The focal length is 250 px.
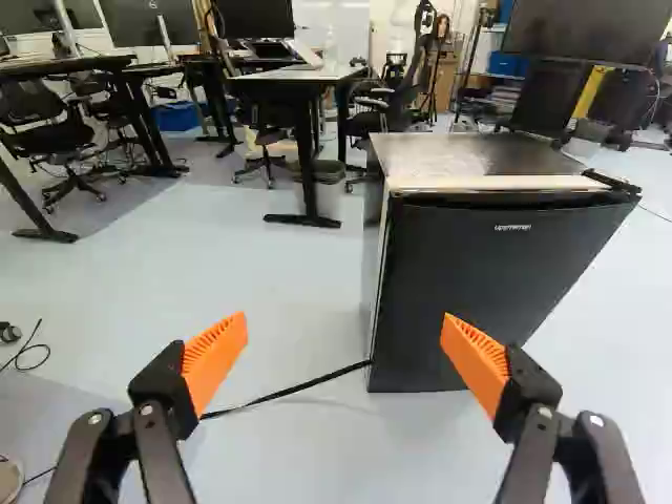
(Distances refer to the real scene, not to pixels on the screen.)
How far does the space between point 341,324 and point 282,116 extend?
173.1 cm

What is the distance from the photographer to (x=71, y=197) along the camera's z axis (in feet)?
7.353

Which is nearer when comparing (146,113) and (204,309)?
(204,309)

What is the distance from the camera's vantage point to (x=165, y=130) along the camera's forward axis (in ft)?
12.933

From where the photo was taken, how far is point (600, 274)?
1408mm

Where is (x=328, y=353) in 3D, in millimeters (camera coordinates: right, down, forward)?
(-78, 382, 1065)

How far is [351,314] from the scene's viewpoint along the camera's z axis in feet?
3.999

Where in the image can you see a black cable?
[289,391]

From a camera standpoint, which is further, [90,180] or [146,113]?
[90,180]

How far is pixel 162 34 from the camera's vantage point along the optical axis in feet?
5.869

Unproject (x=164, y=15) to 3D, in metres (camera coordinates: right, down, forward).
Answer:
(-1.333, -1.818, 1.745)

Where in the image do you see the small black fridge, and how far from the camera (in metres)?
(478,284), 0.570 metres

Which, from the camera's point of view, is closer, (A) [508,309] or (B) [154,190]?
(A) [508,309]

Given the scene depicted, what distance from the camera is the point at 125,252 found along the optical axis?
5.274 ft

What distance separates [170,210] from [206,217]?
37.1cm

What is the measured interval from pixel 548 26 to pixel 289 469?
4786 mm

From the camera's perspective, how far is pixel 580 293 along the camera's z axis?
4.254 feet

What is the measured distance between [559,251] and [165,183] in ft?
9.973

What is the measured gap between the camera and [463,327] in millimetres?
159
